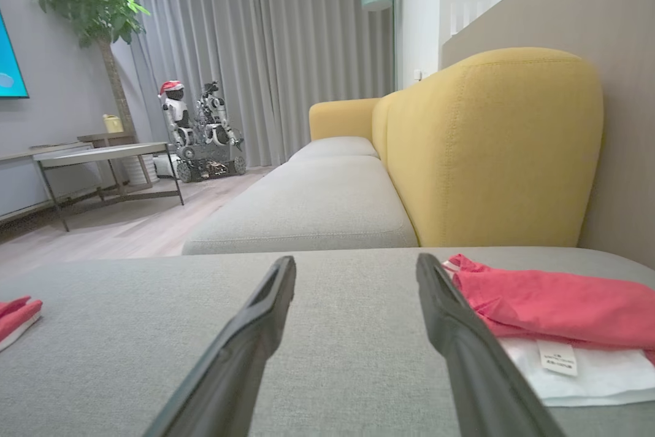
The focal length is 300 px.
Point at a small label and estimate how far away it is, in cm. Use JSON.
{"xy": [557, 357], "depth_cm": 23.4}
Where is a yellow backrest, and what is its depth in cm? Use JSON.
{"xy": [499, 148], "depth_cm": 53.5}
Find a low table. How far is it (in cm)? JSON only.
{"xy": [105, 152], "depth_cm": 187.9}
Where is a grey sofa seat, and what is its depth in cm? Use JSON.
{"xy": [314, 204], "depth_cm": 76.9}
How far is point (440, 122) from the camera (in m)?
0.571
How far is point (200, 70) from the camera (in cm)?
345.8
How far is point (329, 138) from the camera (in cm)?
279.2
